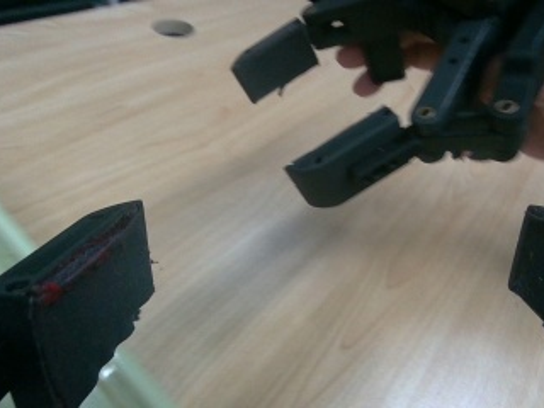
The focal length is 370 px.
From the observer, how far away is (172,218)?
273 mm

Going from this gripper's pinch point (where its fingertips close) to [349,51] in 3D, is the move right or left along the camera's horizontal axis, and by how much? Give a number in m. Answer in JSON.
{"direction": "right", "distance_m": 0.021}

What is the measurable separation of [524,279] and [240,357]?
0.17m

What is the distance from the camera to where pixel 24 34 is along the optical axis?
412mm

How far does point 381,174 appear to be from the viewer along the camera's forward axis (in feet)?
0.40

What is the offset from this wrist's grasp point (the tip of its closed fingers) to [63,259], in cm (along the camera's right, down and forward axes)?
(-5.1, 0.2, -4.9)

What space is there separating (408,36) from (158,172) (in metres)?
0.21

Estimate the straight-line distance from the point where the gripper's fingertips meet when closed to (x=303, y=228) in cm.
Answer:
17.0

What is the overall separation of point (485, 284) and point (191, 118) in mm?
290

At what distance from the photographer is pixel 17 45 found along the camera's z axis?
1.300 ft

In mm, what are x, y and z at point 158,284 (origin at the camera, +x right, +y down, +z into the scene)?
(-70, 51, 236)

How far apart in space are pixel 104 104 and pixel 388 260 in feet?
0.94

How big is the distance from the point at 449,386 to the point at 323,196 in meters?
0.17

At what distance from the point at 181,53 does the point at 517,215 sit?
39.4 centimetres

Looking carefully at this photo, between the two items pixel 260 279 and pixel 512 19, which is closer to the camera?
pixel 512 19

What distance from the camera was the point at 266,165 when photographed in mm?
323

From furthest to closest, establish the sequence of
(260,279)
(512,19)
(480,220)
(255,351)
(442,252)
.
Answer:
(480,220)
(442,252)
(260,279)
(255,351)
(512,19)

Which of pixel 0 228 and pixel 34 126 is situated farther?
pixel 34 126

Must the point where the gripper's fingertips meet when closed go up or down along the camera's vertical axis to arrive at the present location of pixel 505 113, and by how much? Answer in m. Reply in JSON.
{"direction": "up", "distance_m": 0.035}

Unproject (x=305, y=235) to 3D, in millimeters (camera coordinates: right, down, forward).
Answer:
(25, 24, 278)

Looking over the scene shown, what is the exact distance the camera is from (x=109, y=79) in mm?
378

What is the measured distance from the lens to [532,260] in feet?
0.26

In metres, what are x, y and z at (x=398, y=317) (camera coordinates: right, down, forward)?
(0.085, 0.076, 0.242)

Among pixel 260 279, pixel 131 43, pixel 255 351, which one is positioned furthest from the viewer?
pixel 131 43

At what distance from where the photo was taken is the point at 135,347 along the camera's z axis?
20.9 cm

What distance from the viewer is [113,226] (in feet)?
0.25

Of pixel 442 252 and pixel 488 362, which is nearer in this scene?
pixel 488 362
